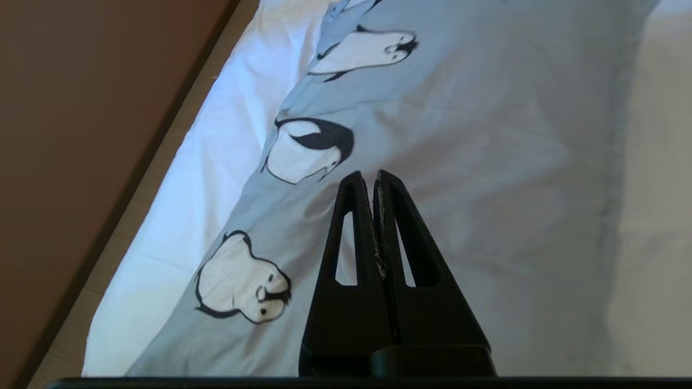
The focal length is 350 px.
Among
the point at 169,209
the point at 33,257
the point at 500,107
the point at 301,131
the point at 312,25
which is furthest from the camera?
the point at 33,257

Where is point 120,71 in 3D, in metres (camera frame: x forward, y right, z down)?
(1.188, -0.777, -0.432)

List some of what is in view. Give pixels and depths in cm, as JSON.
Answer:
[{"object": "blue fabric", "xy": [459, 134], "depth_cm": 24.7}]

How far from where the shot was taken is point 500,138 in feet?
0.808

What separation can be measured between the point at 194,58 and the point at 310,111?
55.58 inches

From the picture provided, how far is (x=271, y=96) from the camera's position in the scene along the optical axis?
52.2 cm

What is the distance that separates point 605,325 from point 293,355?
0.267 m

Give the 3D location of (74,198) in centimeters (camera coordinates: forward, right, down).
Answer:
(109.4, -86.2, 0.5)

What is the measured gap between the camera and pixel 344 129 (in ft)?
0.917

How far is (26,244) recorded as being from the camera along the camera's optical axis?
3.236 feet

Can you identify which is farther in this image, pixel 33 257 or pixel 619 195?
pixel 33 257

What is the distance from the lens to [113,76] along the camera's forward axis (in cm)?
116.5

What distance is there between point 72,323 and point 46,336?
6.7 centimetres

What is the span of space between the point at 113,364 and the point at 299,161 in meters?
0.341

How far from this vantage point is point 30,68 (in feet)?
3.113

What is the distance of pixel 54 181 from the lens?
103.6 centimetres

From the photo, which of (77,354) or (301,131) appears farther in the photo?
(77,354)

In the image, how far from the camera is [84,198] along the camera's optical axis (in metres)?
1.123
